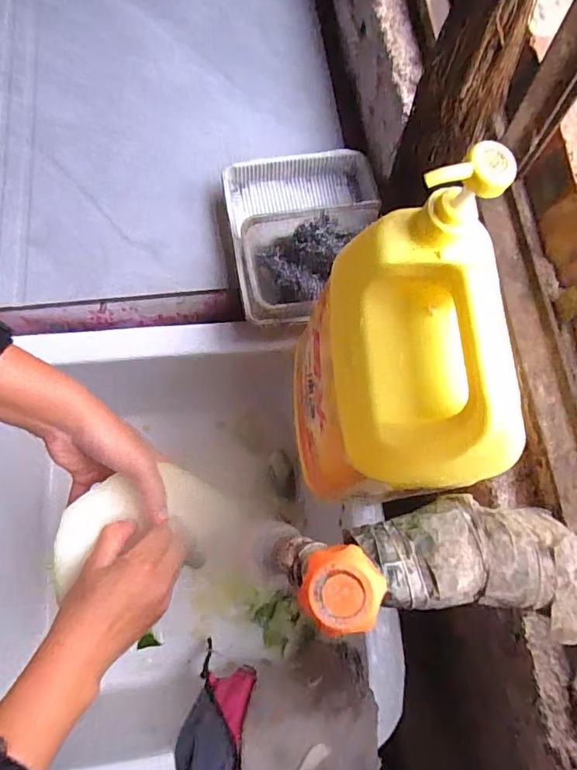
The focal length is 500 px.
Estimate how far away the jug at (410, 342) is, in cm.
37.1
